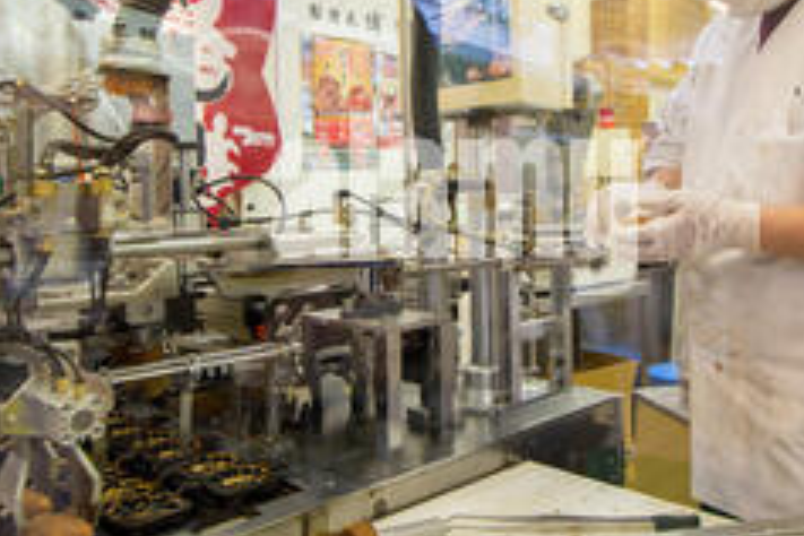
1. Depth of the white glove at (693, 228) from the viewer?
1016 mm
